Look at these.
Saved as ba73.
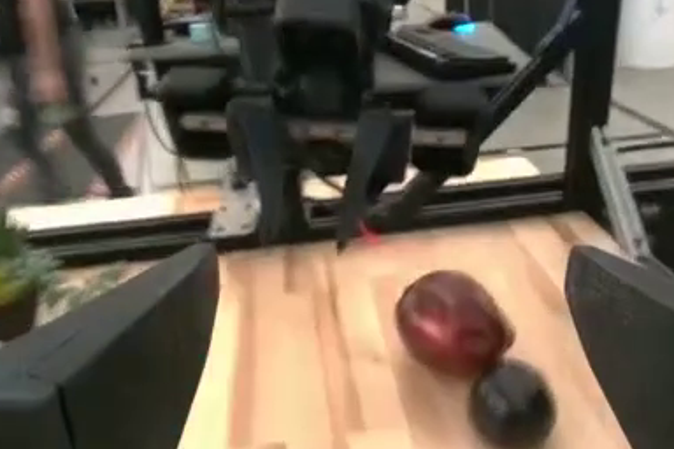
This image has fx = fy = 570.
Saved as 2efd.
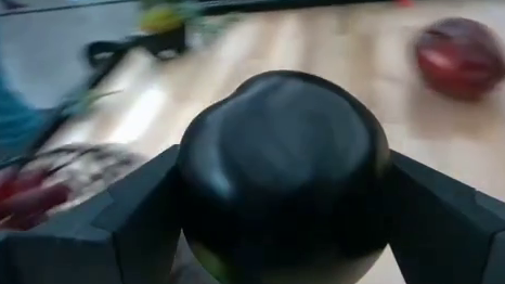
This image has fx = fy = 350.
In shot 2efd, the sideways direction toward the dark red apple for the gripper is right.
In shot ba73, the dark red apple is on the right.
